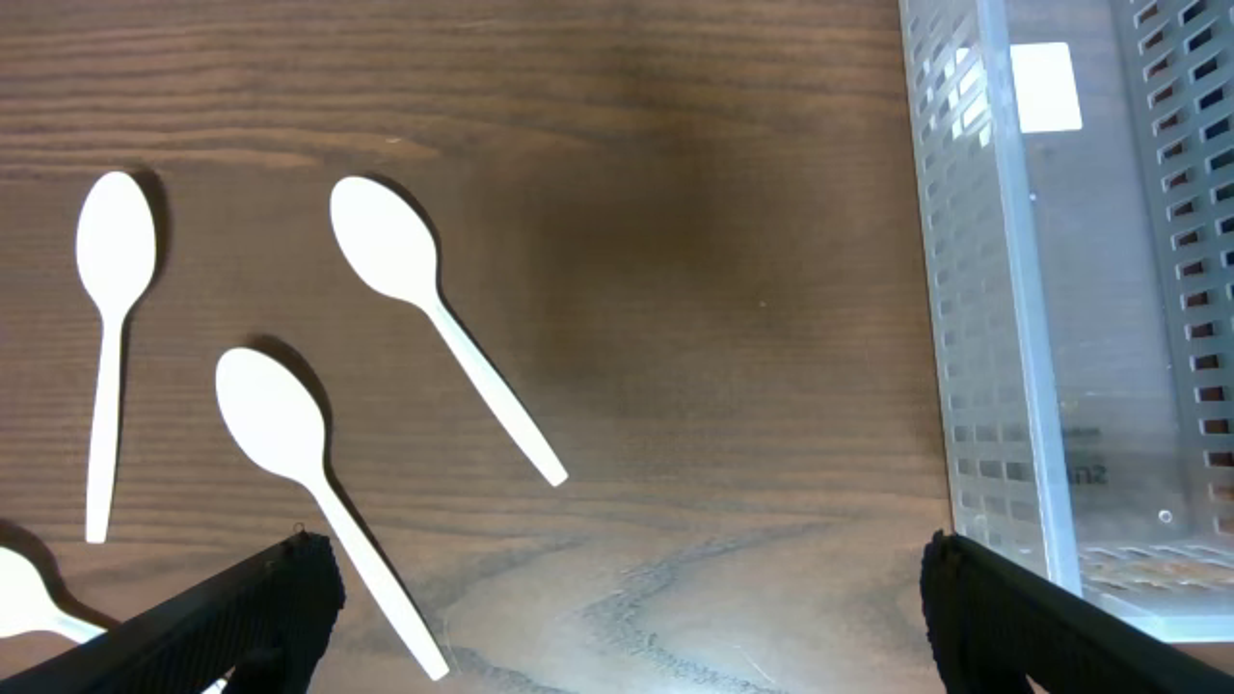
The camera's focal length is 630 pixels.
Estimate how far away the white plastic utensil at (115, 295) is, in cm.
29.8
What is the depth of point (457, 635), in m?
0.271
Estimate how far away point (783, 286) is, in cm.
28.9
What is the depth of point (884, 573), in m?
0.270
